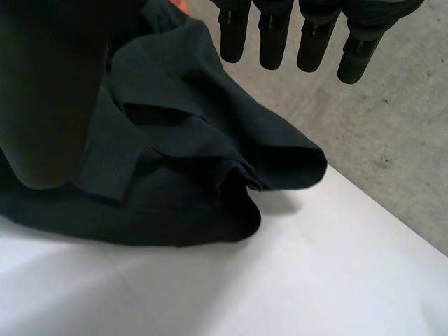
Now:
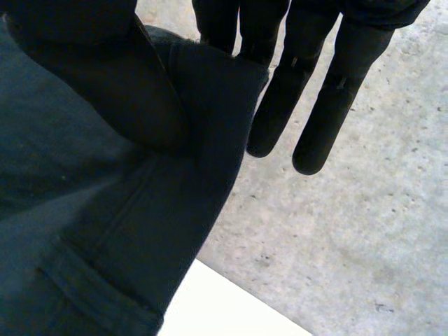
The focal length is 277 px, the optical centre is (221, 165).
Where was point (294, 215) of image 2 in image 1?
[428, 122]
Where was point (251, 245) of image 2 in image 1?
[372, 147]
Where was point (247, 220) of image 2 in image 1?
[373, 124]
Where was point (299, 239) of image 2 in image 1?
[427, 147]
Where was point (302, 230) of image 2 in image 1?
[433, 139]
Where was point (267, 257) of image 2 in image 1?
[386, 160]
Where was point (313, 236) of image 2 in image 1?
[443, 146]
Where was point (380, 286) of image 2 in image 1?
out of view
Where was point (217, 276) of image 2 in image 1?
[333, 169]
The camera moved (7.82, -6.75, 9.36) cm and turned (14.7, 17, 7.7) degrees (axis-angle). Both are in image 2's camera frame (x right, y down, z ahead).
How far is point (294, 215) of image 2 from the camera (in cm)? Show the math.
In image 1: (428, 122)
Lens distortion: small
With the camera's turn undone = (428, 122) rotated by (-14.7, -17, -7.7) degrees = (317, 177)
Parallax in y = 177 - 215 = -38 px
Pixels from centre = 177 - 165 = 12 px
Depth = (focal length * move down - pixels from centre * move ahead) / parallax = (277 * (-6.75) - 12 * 9.36) / (-38) = (-1869.75 - 112.32) / (-38) = -1982.07 / (-38) = 52.2 cm
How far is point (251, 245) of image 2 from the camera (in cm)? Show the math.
In image 1: (372, 147)
Lens distortion: small
With the camera's turn undone = (372, 147) rotated by (-14.7, -17, -7.7) degrees = (280, 204)
Parallax in y = 204 - 245 = -41 px
Pixels from centre = 204 - 165 = 39 px
Depth = (focal length * move down - pixels from centre * move ahead) / parallax = (277 * (-6.75) - 39 * 9.36) / (-41) = (-1869.75 - 365.04) / (-41) = -2234.79 / (-41) = 54.5 cm
